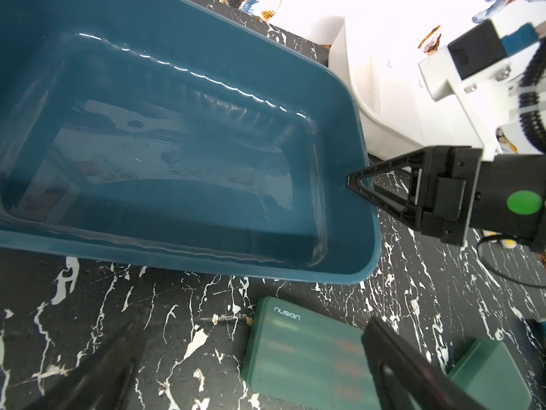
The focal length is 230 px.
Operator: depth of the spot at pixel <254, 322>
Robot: Depth: 8.6 inches.
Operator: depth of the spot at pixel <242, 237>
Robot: The spot at pixel <242, 237> sits about 9.4 inches away.
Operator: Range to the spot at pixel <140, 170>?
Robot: I'd say 8.4 inches.
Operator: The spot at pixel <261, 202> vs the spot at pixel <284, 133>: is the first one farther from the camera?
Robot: No.
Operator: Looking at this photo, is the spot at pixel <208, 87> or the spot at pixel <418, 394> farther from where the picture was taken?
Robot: The spot at pixel <208, 87> is farther.
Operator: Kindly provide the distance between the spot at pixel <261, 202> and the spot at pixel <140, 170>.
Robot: It comes to 5.0 inches.
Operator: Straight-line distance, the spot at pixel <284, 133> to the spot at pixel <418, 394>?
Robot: Approximately 10.9 inches.
